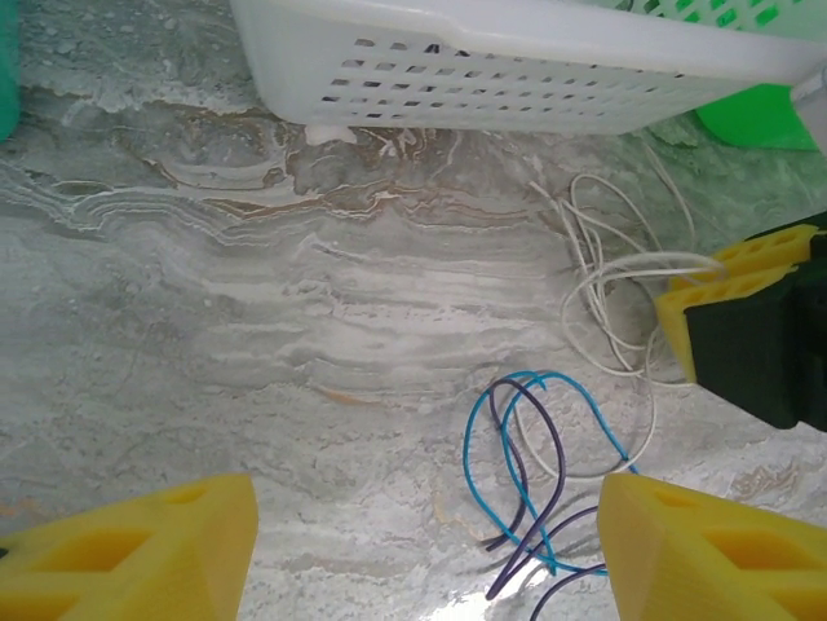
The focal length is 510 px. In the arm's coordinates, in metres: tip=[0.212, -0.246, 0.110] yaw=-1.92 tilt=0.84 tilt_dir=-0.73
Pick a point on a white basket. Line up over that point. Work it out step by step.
White basket: at (582, 87)
Going straight down, the gripper lands at: (322, 490)
Offset right in the picture ≈ 0.075 m
Offset up in the picture ≈ 0.143 m
Picture right, in the arm's axes = (cos(yaw), sin(yaw)) = (cos(-1.92), sin(-1.92)) = (-0.342, -0.940)
Picture up, in the arm's axes = (-sin(yaw), cos(yaw)) = (0.940, -0.342)
Move = offset right · picture right + offset up · picture up = 0.075 · (-0.342, -0.940) + 0.143 · (0.940, -0.342) = (0.109, -0.119) m
Target = tip + move = (0.212, -0.246) + (0.109, -0.119) = (0.321, -0.365) m
Length of the move = √(0.109² + (-0.119)²) = 0.161 m
Lined up before moving (within 0.02 m)? 0.161 ≥ 0.02, so no
